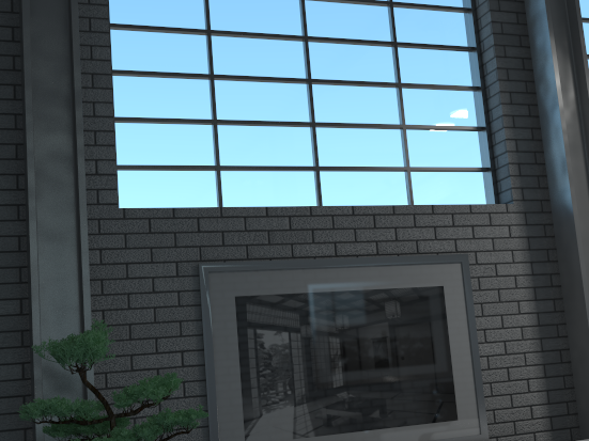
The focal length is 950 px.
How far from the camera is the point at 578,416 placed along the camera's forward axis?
5048mm

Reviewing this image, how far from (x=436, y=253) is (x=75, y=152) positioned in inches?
77.1

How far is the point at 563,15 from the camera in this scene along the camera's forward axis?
17.8ft

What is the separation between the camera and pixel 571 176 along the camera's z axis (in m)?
5.11

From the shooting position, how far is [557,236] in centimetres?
521

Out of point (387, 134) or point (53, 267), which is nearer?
point (53, 267)

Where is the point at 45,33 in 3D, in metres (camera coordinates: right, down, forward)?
(-1.13, -0.85, 4.43)

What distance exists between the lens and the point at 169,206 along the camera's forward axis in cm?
488

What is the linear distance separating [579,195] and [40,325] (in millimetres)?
2936

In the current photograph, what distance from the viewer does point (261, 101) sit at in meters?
5.15

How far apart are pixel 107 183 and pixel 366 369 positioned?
62.1 inches

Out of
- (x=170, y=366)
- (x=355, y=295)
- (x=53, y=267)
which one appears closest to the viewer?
(x=53, y=267)

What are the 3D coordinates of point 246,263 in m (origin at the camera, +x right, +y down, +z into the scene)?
(-0.23, 0.21, 4.72)

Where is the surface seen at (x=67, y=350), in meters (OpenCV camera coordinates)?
(-0.72, 0.42, 3.10)

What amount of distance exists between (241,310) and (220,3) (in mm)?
1706

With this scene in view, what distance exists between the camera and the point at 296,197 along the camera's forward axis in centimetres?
511

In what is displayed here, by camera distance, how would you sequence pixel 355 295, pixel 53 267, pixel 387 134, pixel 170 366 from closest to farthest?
pixel 53 267 → pixel 170 366 → pixel 355 295 → pixel 387 134

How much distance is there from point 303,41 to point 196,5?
2.02 feet

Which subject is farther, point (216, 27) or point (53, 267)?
point (216, 27)

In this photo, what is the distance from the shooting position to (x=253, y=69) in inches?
204

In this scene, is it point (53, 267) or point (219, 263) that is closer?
point (53, 267)

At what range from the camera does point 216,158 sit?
4.99 metres

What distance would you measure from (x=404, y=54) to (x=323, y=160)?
854 mm
